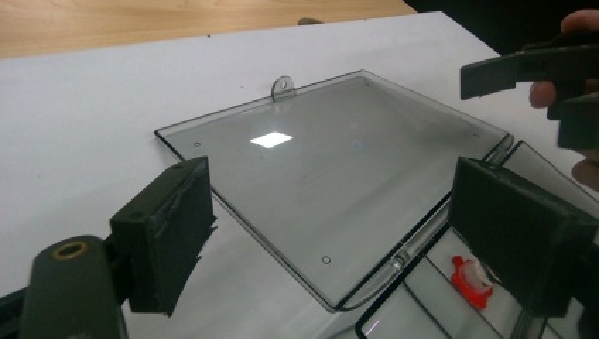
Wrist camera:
### Estimate depth: the surface at x=345, y=45.
a. 56.4 cm
b. 29.3 cm
b. 29.3 cm

### Estimate depth: the surface at x=93, y=117.
a. 15.5 cm
b. 26.1 cm
a. 15.5 cm

### Is it the case that the surface at x=512, y=266 is closer to the camera than the surface at x=242, y=122?
a. No
b. Yes
b. Yes

### The surface at x=393, y=208 to the surface at x=60, y=93, how far?
a. 5.2 cm
b. 19.2 cm
c. 37.1 cm
d. 10.0 cm
b. 19.2 cm

### So is the surface at x=393, y=208 further from the camera than 9 cm, would you say?
a. Yes
b. No
a. Yes

### Tell me the distance from the camera to the surface at x=60, y=93.
a. 8.0 cm
b. 15.7 cm
c. 30.9 cm
b. 15.7 cm

### Work out how far the surface at x=247, y=187 is from the camera's viewpoint.
a. 16.0 cm
b. 10.0 cm
a. 16.0 cm

### Next, the distance between the surface at x=512, y=266 and the surface at x=247, y=187.
a. 23.1 cm
b. 11.7 cm
c. 89.7 cm
d. 45.5 cm
b. 11.7 cm

